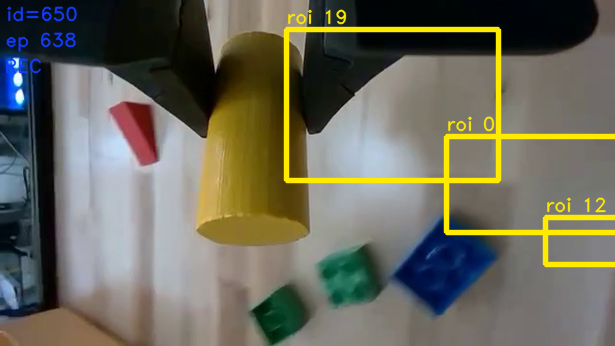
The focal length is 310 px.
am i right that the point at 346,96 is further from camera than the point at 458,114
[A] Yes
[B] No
B

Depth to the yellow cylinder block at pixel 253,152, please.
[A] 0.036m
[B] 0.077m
B

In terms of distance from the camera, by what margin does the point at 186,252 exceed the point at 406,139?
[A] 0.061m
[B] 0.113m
B

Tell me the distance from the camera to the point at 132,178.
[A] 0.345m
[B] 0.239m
A

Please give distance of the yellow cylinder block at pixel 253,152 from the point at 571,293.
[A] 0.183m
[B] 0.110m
A

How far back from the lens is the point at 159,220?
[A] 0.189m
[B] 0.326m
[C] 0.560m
B

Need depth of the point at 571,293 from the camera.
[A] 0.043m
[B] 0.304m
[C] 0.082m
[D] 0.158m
D

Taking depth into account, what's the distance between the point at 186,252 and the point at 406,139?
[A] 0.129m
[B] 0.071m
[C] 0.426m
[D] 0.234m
D

